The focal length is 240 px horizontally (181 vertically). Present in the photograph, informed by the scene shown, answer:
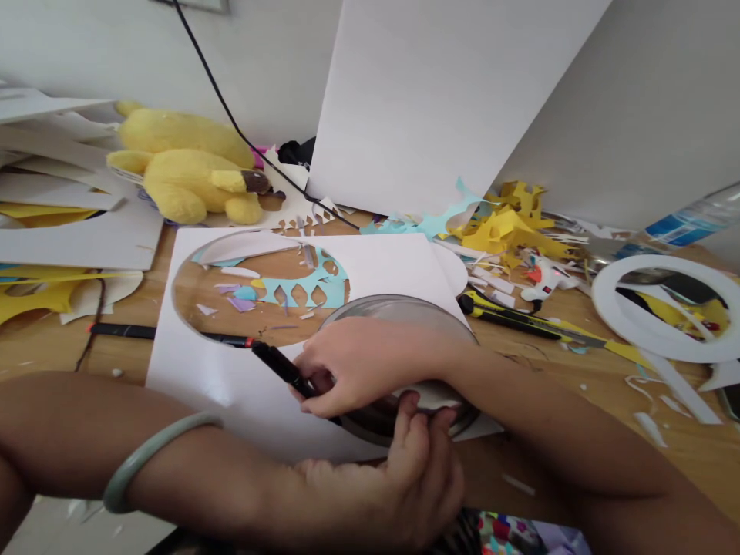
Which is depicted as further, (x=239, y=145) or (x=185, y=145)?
(x=239, y=145)

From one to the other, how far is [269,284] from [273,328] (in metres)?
0.076

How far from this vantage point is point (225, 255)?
31.1 centimetres

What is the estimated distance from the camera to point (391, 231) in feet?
1.238

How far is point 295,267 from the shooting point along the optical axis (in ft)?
1.077

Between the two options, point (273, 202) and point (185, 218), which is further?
point (273, 202)

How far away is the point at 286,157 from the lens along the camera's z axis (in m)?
0.403

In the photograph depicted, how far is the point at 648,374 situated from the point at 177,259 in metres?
0.576

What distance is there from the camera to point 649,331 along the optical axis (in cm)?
34.3

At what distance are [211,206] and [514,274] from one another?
18.83 inches

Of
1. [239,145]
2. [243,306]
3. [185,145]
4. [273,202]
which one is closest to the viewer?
[243,306]

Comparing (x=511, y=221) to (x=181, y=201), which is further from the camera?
(x=511, y=221)

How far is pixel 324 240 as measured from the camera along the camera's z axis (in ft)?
1.153

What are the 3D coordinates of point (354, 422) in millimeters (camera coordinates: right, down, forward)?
(-14, 167, 213)

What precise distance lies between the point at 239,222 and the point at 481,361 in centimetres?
36.9

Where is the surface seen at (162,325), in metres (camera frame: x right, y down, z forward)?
(-0.200, 0.062, 0.224)

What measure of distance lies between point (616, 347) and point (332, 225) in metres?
0.447

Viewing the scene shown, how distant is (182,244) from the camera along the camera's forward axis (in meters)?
0.270

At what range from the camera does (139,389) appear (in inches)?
7.74

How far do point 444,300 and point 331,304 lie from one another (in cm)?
14.2

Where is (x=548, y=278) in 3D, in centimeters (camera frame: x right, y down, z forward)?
(26.0, 0.2, 37.4)

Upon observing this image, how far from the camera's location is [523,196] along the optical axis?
41.9cm

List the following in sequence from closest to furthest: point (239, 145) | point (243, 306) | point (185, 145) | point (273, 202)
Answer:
point (243, 306) → point (185, 145) → point (239, 145) → point (273, 202)
